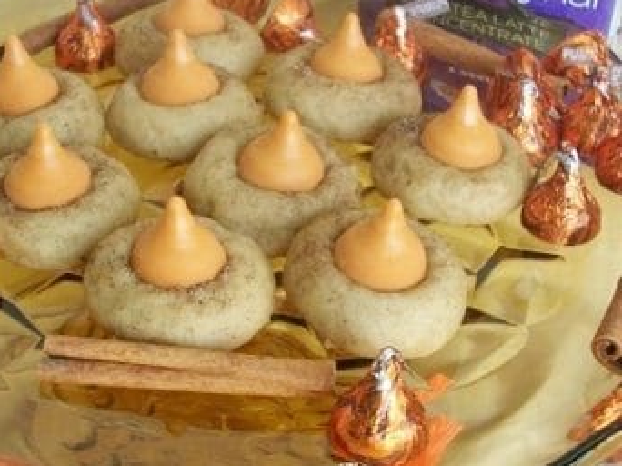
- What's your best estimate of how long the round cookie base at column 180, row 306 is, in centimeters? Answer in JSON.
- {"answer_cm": 4.6}
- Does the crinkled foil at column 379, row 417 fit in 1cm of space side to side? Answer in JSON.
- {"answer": false}
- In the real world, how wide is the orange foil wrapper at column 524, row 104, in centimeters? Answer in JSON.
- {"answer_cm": 2.0}
